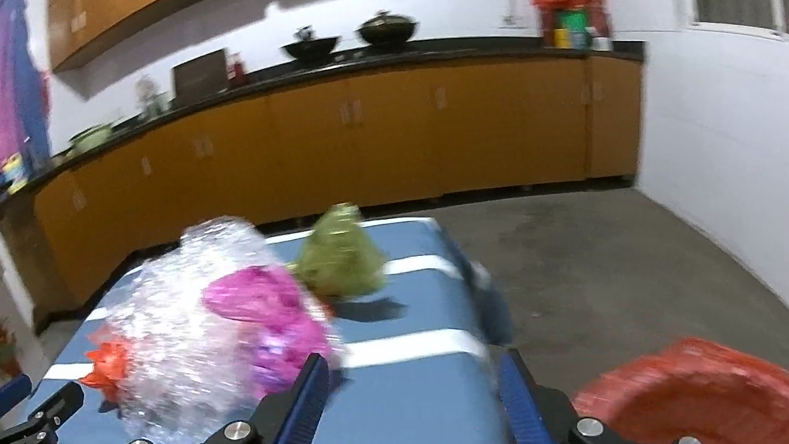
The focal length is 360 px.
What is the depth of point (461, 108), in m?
1.527
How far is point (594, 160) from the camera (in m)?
1.693
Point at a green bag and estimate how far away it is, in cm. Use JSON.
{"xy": [342, 263], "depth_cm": 31.1}
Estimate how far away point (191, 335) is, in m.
0.254
